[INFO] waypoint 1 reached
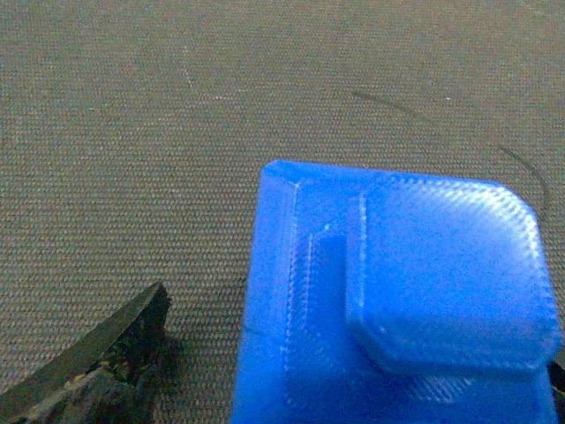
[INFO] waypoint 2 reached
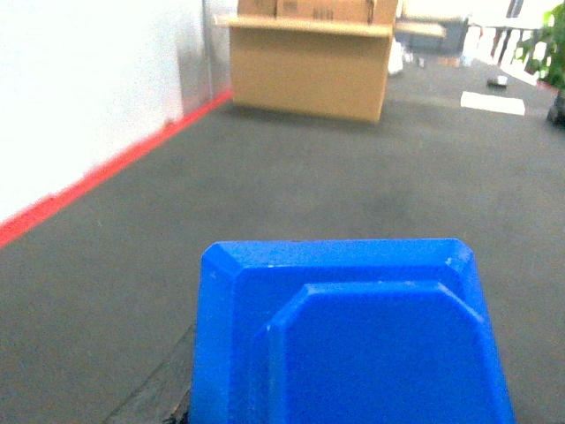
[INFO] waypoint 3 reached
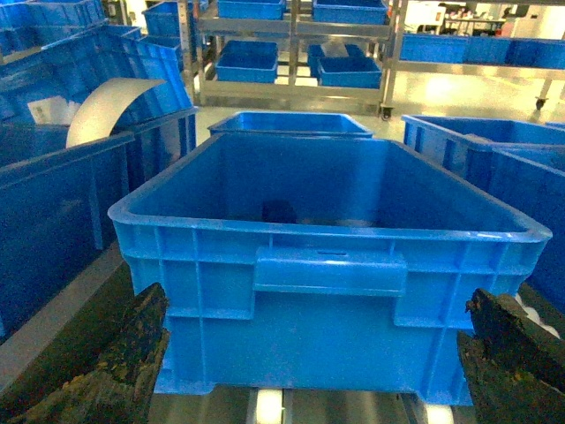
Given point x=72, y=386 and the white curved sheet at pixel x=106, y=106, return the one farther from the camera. the white curved sheet at pixel x=106, y=106
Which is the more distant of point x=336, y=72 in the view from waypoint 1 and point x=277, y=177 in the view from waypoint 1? point x=336, y=72 in the view from waypoint 1
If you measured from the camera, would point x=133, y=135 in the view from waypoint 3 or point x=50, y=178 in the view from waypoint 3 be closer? point x=50, y=178 in the view from waypoint 3
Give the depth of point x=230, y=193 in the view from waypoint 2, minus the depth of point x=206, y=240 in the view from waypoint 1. 54.5 centimeters
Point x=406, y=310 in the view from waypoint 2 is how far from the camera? approximately 6.1 centimeters
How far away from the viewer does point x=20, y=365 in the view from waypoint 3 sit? approximately 30.8 centimeters
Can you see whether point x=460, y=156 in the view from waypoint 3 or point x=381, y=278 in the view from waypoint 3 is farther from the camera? point x=460, y=156 in the view from waypoint 3
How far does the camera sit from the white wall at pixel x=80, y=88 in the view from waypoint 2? approximately 65.8 centimeters
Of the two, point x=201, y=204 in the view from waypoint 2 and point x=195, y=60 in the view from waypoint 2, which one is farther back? point x=195, y=60 in the view from waypoint 2
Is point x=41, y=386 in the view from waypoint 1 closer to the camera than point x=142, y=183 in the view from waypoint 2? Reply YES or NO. YES
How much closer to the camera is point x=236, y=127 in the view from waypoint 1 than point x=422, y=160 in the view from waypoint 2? 70.1 centimeters
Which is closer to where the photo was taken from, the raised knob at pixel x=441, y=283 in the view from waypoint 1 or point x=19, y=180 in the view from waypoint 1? the raised knob at pixel x=441, y=283 in the view from waypoint 1
